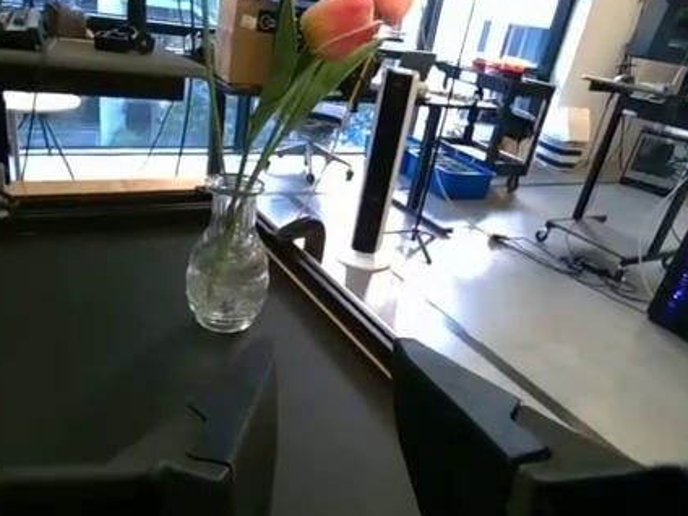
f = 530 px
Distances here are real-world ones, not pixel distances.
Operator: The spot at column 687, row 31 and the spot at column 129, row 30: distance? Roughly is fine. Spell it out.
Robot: two hundred eighty centimetres
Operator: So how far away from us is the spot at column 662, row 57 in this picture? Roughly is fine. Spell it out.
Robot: two hundred eighty-seven centimetres
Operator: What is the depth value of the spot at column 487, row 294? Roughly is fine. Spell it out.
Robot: two hundred sixty-three centimetres
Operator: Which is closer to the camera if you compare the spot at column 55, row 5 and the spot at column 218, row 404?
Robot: the spot at column 218, row 404
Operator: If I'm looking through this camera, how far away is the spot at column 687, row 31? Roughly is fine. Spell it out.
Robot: two hundred seventy-five centimetres
